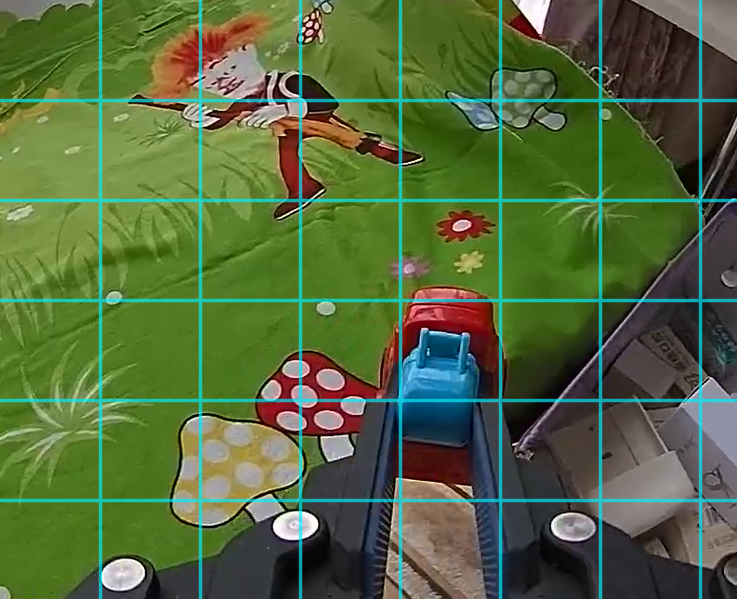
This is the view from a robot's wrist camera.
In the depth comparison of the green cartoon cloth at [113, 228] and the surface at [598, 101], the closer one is the green cartoon cloth at [113, 228].
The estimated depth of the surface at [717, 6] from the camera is 46.2 centimetres.
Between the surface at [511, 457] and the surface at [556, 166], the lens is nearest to the surface at [511, 457].
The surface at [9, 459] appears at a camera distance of 24.3 centimetres.
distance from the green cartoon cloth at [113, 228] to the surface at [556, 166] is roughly 30.0 centimetres
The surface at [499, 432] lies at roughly 10.6 centimetres from the camera.
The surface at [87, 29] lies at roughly 47.0 centimetres from the camera.
